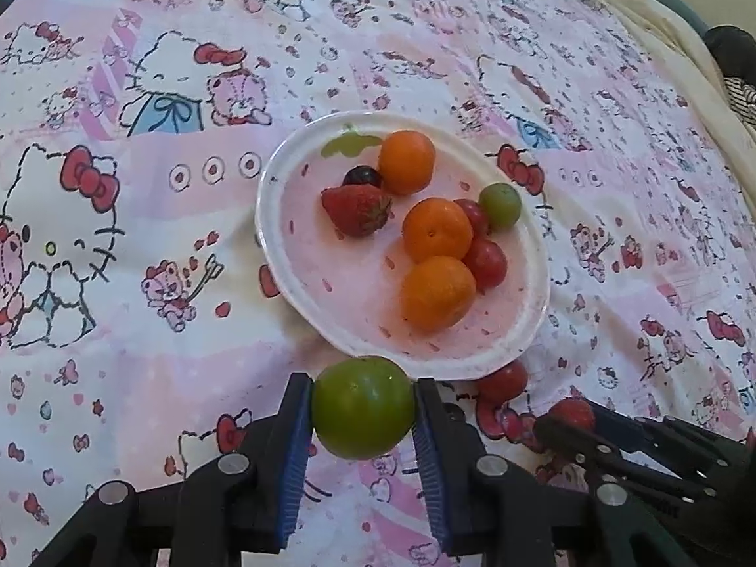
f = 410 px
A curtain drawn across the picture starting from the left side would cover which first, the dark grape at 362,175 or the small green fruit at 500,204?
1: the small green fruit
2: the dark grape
2
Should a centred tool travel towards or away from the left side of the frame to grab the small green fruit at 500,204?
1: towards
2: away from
2
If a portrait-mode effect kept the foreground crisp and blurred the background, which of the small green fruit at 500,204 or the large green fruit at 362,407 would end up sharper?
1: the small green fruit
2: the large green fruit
2
